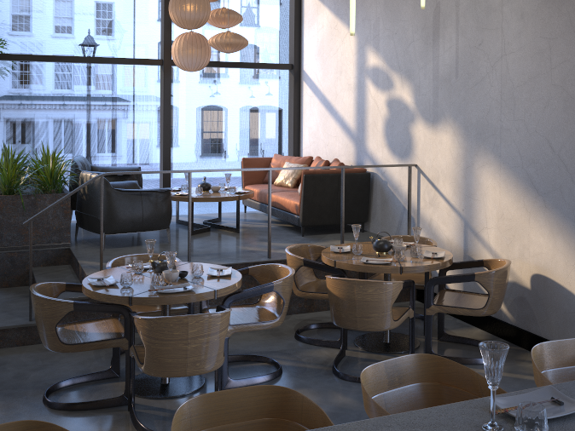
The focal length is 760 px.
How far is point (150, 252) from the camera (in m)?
5.503
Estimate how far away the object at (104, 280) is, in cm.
513.3
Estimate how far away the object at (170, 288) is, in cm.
495.4
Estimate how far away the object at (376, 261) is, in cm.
592.9
